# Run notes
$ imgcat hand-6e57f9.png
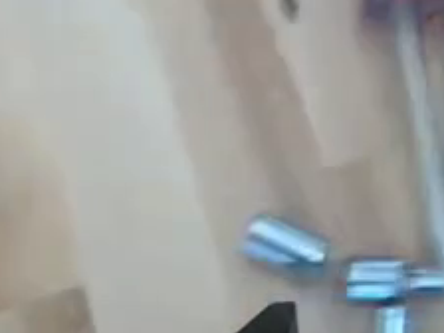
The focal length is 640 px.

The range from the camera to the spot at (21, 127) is 25.8 centimetres.
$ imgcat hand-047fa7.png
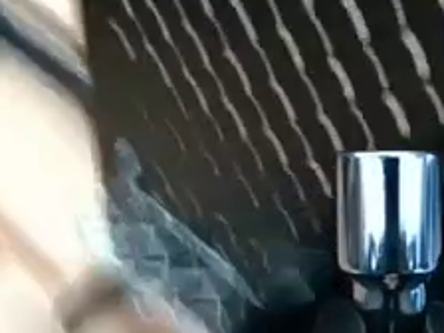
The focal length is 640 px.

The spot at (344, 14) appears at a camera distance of 22.4 centimetres.
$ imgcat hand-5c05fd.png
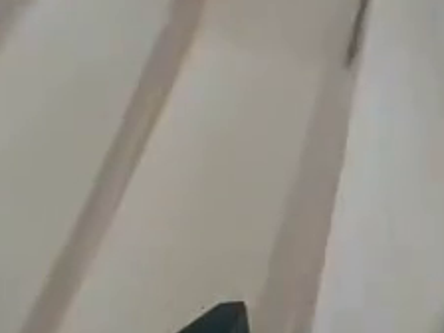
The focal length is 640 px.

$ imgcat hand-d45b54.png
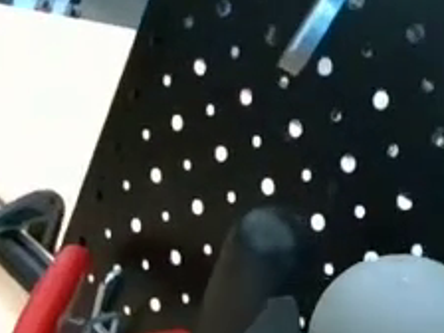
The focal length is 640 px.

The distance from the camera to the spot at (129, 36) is 137.5 centimetres.
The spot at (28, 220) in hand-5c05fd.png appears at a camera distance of 13.2 centimetres.
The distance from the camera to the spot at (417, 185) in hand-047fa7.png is 10.2 centimetres.
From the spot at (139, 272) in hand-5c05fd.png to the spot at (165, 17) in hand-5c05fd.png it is 7.7 centimetres.
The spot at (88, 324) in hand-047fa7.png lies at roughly 46.9 centimetres from the camera.
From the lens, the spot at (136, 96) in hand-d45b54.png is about 29.8 centimetres away.
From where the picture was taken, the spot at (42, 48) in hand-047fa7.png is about 66.9 centimetres away.
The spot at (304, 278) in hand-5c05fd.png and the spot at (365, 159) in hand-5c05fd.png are 3.5 centimetres apart.
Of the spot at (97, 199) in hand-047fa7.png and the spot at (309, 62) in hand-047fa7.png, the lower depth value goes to the spot at (309, 62) in hand-047fa7.png.
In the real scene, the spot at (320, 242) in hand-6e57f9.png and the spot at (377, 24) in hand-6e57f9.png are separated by 9.3 centimetres, point to point.
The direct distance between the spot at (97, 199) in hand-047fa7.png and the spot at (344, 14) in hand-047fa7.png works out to 36.8 centimetres.
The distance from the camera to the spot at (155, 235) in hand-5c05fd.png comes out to 13.0 centimetres.
